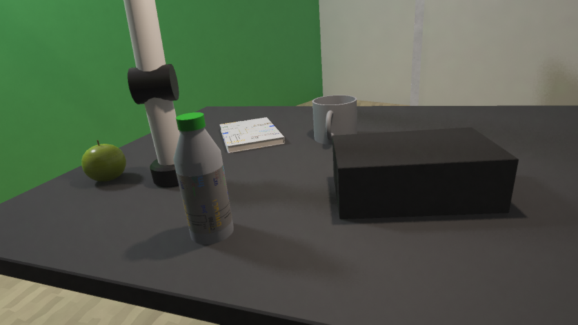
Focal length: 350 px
Along the camera's viewing axis, the bottle @ 202,181 is 38 centimeters out.
The distance between the lens and the mug @ 334,114 is 67 centimeters.
Along the camera's viewing axis, the book @ 250,135 is 75 centimeters out.
In the depth comparison of the spot at 351,177 and the spot at 327,158, the closer one is the spot at 351,177.
The range from the camera to the spot at 503,206 is 42 centimeters.
The range from the camera to the spot at 394,150 is 45 centimeters.
Taking depth into account, the book @ 250,135 and the spot at 289,148 are 11 centimeters apart.
In this image, the depth of the spot at 128,7 is roughly 50 centimeters.
